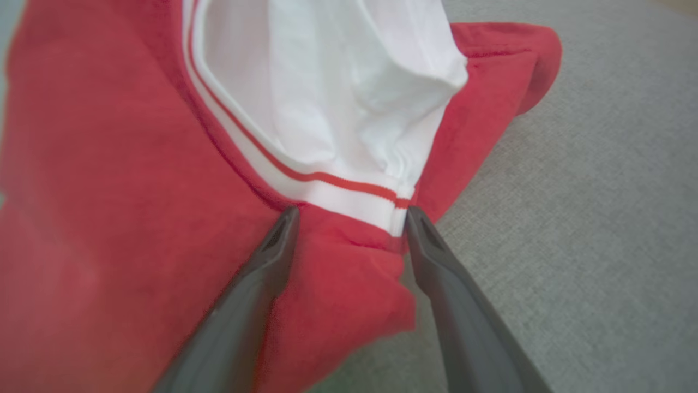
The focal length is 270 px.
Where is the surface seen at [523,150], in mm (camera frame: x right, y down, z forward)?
(81, -27, 121)

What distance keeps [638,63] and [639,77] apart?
17mm

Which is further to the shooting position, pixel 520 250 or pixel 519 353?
pixel 520 250

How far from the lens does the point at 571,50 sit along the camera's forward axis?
161mm

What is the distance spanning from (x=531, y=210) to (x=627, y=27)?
0.660 ft

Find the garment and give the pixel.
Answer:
(109, 164)

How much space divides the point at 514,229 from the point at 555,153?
0.049 metres

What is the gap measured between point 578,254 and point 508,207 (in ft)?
0.103

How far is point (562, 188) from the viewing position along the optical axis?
113mm

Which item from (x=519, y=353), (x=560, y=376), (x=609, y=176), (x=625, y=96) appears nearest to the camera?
(x=519, y=353)

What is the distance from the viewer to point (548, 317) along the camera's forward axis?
0.298 ft

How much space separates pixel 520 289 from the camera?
0.310ft

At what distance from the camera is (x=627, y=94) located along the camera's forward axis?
0.467ft

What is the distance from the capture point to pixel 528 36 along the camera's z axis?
0.129m

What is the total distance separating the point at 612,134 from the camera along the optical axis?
0.128 m

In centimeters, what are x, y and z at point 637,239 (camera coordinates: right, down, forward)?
(12.0, 1.3, 10.4)

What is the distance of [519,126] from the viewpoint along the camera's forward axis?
12.8 centimetres

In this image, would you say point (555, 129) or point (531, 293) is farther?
point (555, 129)
